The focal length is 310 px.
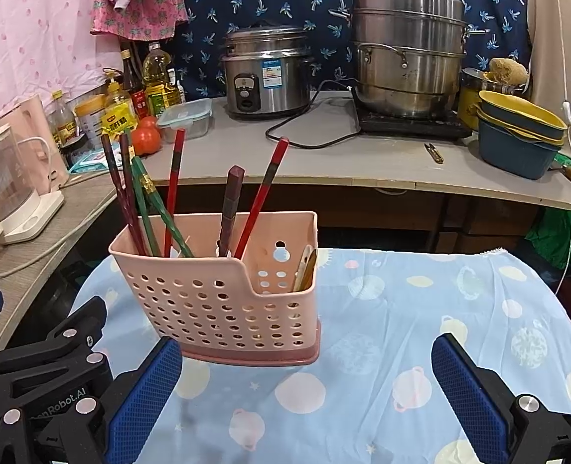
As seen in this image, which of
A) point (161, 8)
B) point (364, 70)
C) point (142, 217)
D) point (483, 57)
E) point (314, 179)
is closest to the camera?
point (142, 217)

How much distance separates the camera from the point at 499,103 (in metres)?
0.58

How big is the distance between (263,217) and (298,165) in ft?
1.08

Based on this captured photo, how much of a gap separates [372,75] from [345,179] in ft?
0.97

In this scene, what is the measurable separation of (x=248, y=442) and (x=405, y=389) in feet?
0.52

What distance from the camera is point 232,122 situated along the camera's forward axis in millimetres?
838

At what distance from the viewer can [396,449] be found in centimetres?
21.0

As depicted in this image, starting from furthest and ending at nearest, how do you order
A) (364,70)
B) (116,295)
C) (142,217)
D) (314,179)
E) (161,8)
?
(161,8) → (364,70) → (314,179) → (116,295) → (142,217)

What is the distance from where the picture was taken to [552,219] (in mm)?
588

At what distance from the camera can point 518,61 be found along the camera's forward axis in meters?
0.65

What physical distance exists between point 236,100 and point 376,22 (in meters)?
0.42

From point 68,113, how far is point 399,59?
2.980 feet

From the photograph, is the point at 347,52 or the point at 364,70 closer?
the point at 364,70

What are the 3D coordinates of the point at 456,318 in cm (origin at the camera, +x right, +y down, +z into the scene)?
(19.2, 9.6, 30.0)

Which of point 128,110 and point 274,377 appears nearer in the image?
point 274,377

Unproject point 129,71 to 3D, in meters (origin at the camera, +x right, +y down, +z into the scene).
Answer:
(-0.516, -0.531, 0.823)

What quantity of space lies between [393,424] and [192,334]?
21.6 cm

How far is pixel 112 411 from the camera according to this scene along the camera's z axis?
60 millimetres

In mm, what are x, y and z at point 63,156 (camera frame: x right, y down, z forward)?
(-629, -222, 688)

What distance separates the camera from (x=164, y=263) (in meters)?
0.23

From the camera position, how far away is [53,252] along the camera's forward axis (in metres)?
0.40

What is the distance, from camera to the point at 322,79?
3.285ft
